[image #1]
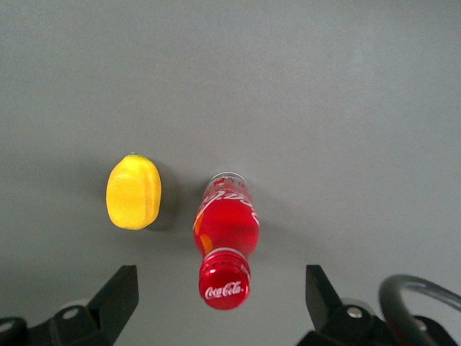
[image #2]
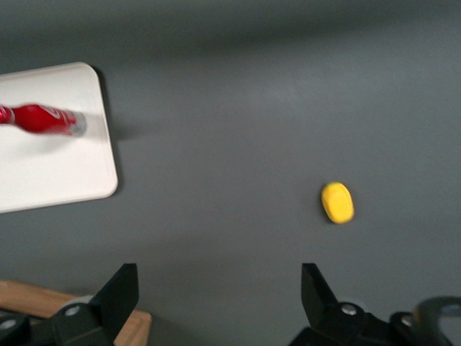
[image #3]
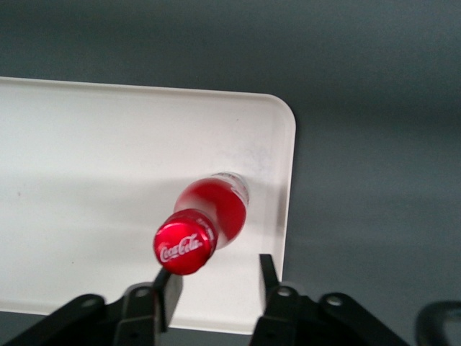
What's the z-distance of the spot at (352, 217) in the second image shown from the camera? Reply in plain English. Around 22.1 inches.
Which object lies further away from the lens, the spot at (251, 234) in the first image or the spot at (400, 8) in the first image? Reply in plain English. That would be the spot at (400, 8) in the first image.
